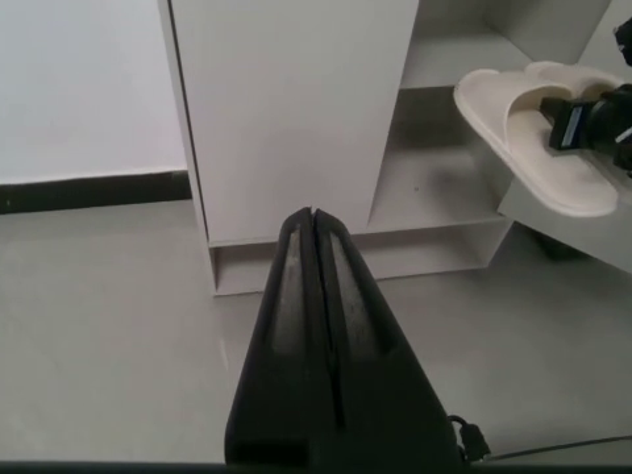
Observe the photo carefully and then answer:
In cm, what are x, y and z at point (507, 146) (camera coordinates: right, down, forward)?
(14.3, -6.8, 33.7)

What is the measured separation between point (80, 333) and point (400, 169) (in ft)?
1.59

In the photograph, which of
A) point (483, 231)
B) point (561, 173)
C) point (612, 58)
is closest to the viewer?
point (561, 173)

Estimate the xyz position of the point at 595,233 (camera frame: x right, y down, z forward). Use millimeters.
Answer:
(313, -4, 509)

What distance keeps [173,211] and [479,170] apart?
1.513 feet

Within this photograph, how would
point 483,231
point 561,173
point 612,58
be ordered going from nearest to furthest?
point 561,173
point 612,58
point 483,231

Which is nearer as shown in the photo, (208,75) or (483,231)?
(208,75)

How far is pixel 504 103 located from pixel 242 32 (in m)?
0.21

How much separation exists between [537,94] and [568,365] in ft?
1.29

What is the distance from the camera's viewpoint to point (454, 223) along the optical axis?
0.57m

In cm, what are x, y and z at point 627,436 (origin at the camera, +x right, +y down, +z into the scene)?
(36.1, 23.3, 52.6)

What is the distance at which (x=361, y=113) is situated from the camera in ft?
1.37

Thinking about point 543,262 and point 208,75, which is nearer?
point 208,75

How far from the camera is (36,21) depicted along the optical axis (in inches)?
18.80

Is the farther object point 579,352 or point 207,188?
point 579,352

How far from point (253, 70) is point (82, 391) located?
41.3 cm

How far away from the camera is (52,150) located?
587 millimetres

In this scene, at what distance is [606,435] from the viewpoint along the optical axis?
52.7 centimetres

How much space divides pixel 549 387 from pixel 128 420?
51.2 centimetres

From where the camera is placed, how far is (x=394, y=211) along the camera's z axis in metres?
0.57

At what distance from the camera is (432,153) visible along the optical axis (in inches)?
25.28

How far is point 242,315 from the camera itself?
57.4 centimetres

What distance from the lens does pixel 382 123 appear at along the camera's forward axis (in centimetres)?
43.0
